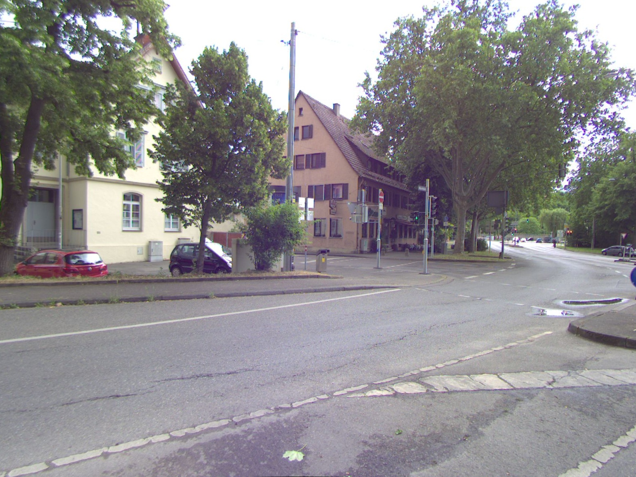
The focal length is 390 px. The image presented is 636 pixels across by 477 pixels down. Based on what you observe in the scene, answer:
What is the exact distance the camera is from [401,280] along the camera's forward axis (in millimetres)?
13083

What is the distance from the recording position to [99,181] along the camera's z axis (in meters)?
21.2

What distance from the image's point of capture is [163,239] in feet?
80.5

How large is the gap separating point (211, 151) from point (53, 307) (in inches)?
246

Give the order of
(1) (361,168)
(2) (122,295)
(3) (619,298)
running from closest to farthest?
(2) (122,295), (3) (619,298), (1) (361,168)

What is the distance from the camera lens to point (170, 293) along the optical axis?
8727 millimetres

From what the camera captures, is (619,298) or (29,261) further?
(29,261)

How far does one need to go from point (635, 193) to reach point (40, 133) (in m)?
74.4

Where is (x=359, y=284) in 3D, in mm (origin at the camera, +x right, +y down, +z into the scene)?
(1224, 1330, 11715)

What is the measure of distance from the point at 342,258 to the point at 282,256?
11.0 meters

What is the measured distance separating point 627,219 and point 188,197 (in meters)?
73.4

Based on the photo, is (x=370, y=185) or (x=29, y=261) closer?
(x=29, y=261)

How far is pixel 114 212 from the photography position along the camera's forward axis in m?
21.9

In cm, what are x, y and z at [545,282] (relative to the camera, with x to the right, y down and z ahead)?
(810, 150, 1430)

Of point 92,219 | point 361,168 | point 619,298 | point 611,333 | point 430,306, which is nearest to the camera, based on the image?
point 611,333

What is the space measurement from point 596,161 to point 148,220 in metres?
81.9

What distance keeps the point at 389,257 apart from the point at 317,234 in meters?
9.81

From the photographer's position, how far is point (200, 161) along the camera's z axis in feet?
36.2

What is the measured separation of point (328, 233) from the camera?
35146 mm

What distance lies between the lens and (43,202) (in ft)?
71.9

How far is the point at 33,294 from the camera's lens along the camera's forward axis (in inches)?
306

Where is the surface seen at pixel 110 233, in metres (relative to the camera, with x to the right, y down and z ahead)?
(-11.80, -0.29, 21.79)

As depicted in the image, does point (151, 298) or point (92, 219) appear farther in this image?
point (92, 219)
